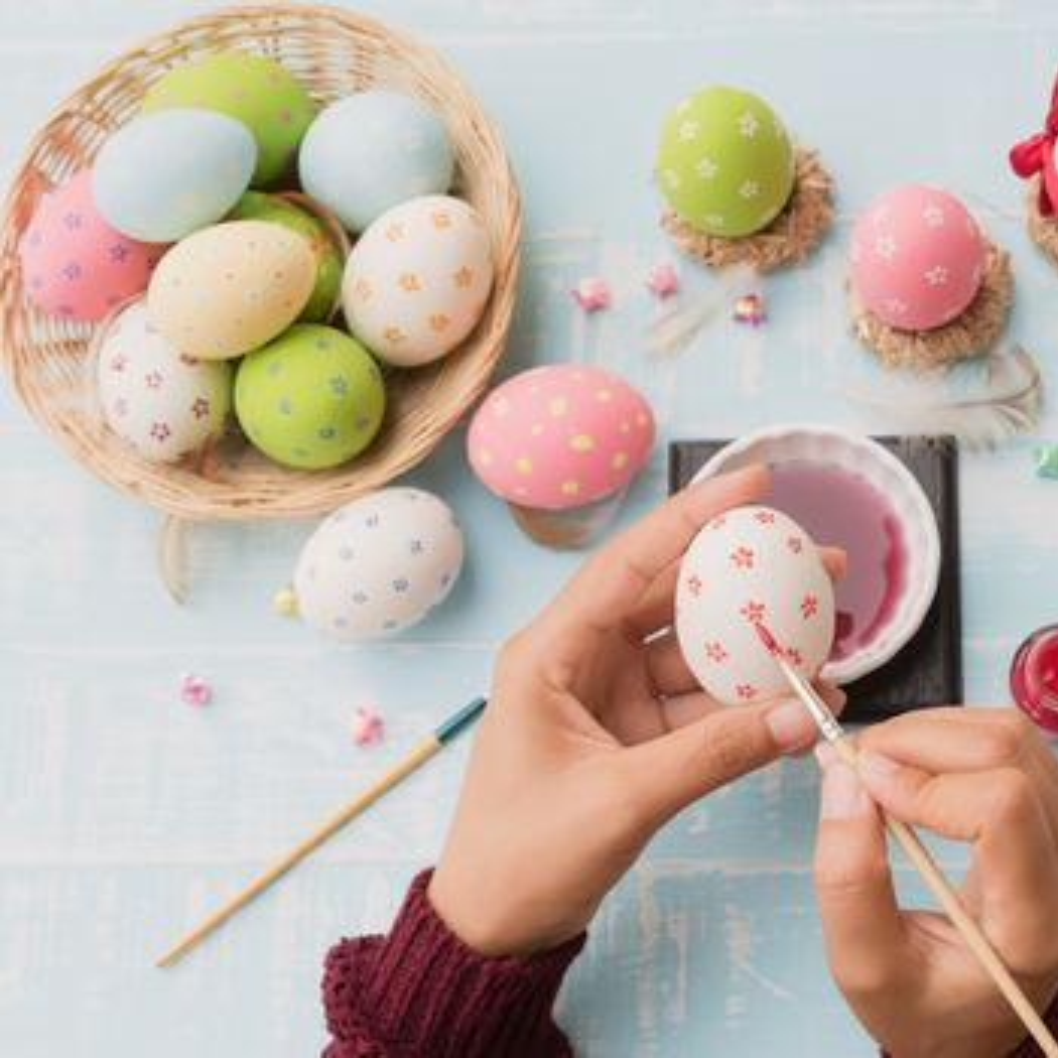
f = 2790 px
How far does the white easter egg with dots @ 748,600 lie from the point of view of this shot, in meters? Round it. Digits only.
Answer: 0.77
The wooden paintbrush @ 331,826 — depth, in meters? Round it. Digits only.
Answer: 0.88
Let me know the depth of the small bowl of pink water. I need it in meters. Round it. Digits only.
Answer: 0.87
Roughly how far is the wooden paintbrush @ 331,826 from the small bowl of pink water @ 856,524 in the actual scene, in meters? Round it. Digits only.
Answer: 0.19
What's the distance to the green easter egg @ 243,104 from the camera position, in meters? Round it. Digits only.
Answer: 0.86
